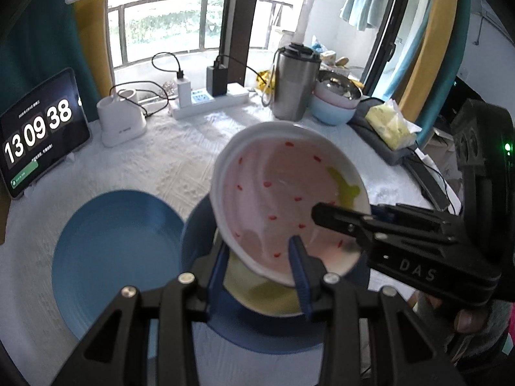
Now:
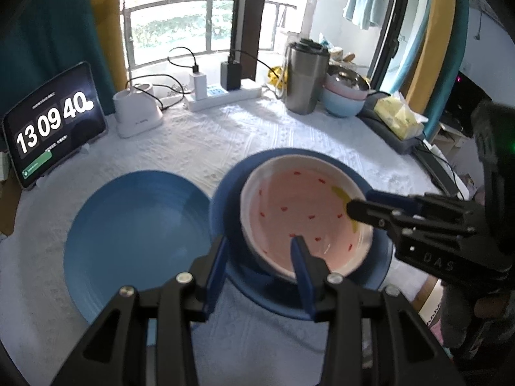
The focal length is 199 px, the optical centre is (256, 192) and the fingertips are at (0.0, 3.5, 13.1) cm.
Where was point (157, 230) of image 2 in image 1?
[138, 250]
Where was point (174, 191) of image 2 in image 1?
[152, 210]
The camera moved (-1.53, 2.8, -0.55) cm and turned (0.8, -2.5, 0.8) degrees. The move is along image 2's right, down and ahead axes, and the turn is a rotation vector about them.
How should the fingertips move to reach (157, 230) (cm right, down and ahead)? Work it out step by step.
Match in image 1: (138, 250)
Lens distortion: too large to triangulate
Depth ≈ 20.0 cm
Right of the camera ≈ -11.1 cm
Down from the camera ≈ 4.3 cm
From the fingertips = (right, down, depth) - fingertips = (-11.1, 4.3, 20.0) - (0.0, 3.5, 13.1) = (-11.1, 0.8, 6.9) cm
If I closed now, would that point be between the fingertips? no
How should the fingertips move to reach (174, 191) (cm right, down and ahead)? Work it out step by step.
Match in image 1: (152, 210)
Lens distortion: too large to triangulate
Depth ≈ 21.7 cm
Right of the camera ≈ -9.6 cm
Down from the camera ≈ -0.2 cm
From the fingertips = (right, down, depth) - fingertips = (-9.6, -0.2, 21.7) - (0.0, 3.5, 13.1) = (-9.6, -3.7, 8.6) cm
If I closed now, would that point be between the fingertips? no
